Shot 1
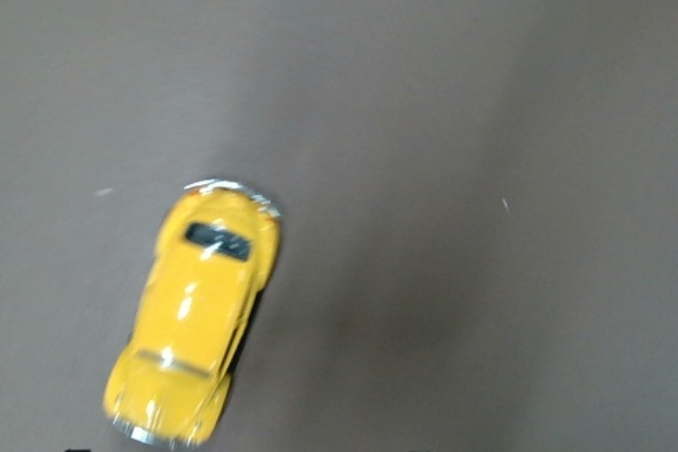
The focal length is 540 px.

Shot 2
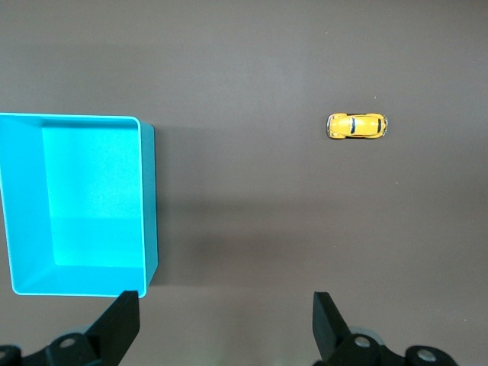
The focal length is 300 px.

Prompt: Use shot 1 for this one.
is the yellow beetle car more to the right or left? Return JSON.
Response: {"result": "left"}

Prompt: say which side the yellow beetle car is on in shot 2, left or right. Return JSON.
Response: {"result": "right"}

